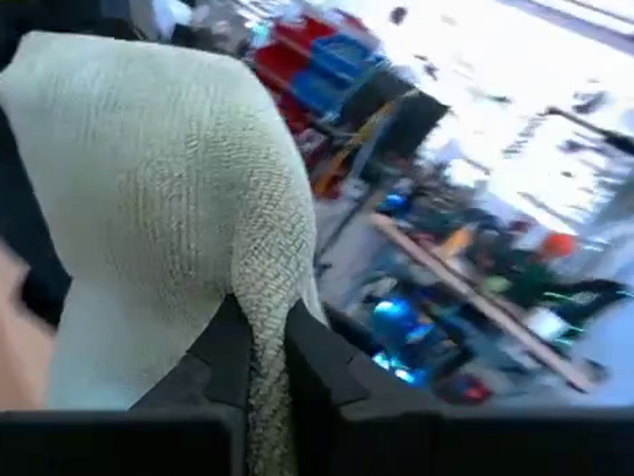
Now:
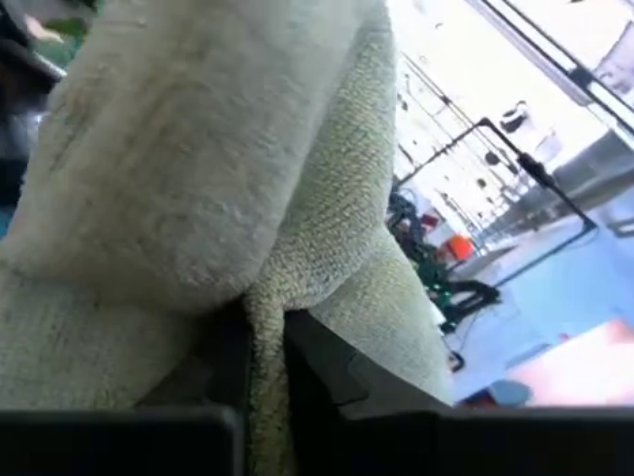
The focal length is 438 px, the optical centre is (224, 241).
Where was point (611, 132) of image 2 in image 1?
out of view
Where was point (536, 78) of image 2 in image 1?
[600, 53]
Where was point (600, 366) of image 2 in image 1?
out of view
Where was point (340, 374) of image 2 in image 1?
on the gripper
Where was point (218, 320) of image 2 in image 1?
on the gripper
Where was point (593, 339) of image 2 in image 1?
out of view
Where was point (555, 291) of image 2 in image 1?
out of view
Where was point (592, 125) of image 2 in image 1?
out of view
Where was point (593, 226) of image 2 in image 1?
out of view
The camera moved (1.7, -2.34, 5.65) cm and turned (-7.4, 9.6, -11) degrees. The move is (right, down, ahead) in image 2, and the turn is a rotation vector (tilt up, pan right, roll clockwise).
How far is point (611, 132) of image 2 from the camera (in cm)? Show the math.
Match in image 1: out of view, so can't triangulate
Depth ~ 315.5 cm
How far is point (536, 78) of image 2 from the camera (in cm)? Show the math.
Match in image 1: (600, 53)
Lens distortion: small
Without the rotation = (600, 53) rotated by (7.4, -9.6, 11) degrees = (533, 76)
Parallax in x = 533 - 536 = -3 px, too small to triangulate
Depth ~ 326.1 cm
